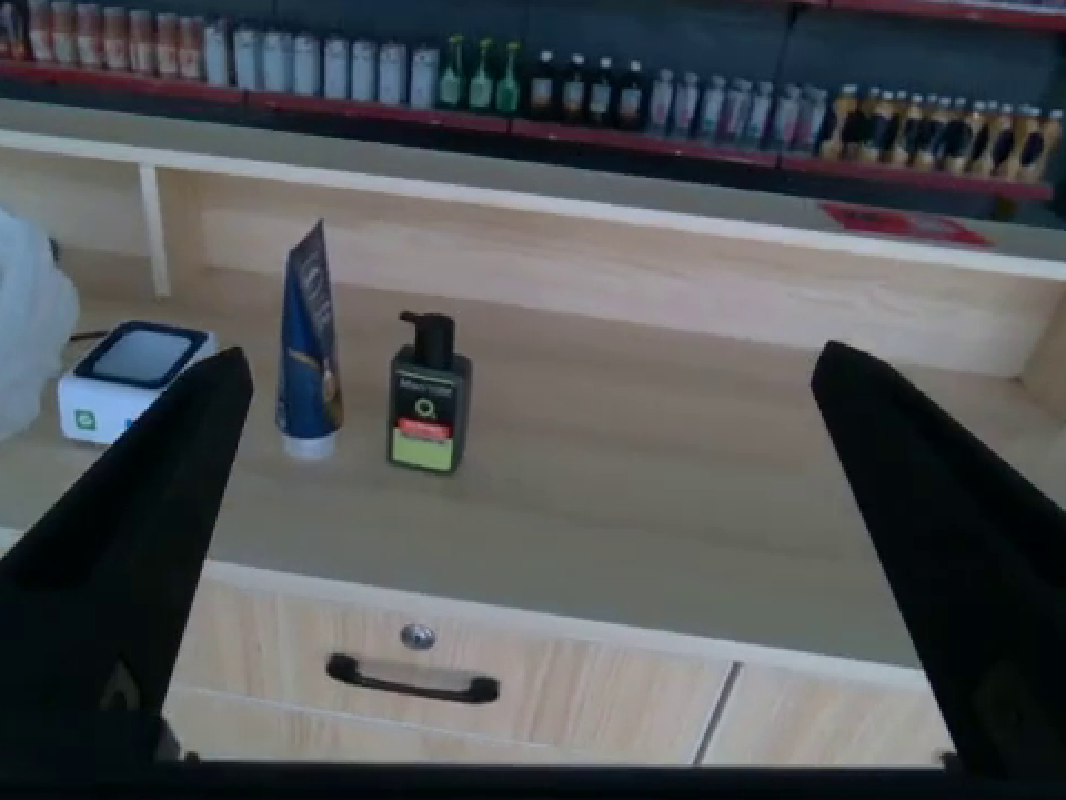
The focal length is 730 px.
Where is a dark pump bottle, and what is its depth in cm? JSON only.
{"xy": [429, 390], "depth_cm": 56.5}
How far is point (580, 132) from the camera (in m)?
2.219
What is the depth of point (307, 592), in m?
0.504
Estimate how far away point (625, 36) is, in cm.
227.9
